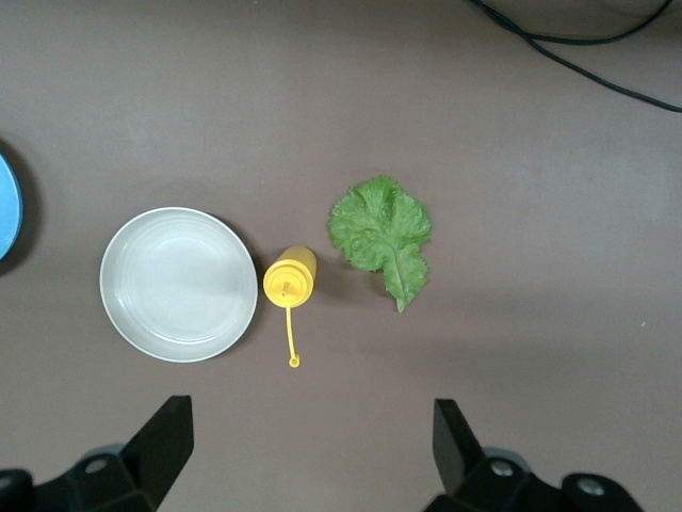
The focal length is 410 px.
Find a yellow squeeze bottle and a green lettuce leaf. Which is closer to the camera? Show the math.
Yellow squeeze bottle: at (291, 280), depth: about 38.2 cm
Green lettuce leaf: at (382, 229), depth: about 51.2 cm
Comparison: 38.2 < 51.2
Answer: yellow squeeze bottle
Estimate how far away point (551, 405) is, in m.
0.559
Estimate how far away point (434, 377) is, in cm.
55.5
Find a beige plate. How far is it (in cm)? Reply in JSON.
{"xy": [180, 285], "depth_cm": 53.3}
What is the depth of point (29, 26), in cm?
49.6
